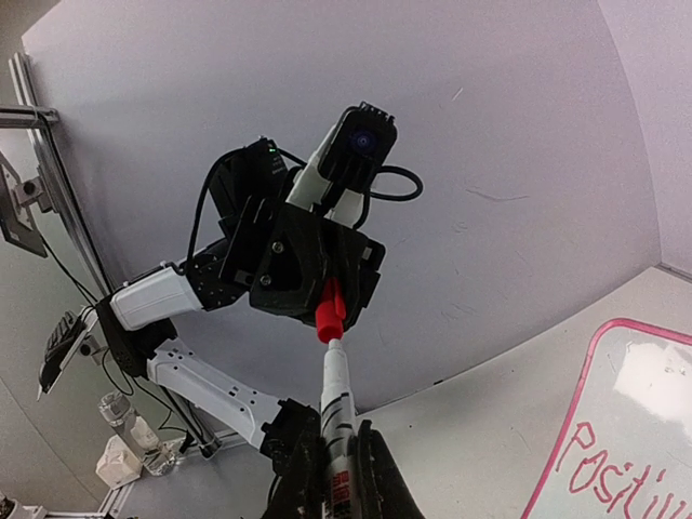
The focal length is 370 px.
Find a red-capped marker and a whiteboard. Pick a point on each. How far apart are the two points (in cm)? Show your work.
Red-capped marker: at (330, 314), depth ≈ 16.1 cm
Whiteboard: at (621, 458), depth ≈ 16.4 cm
Gap in the image plane ≈ 20.9 cm
Depth gap = 16.4 - 16.1 = 0.3 cm
Total distance = √(gap in the image plane² + depth gap²) = √(20.9² + 0.3²) = 20.9 cm
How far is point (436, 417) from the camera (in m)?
0.558
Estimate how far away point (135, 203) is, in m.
0.570
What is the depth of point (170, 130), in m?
0.540
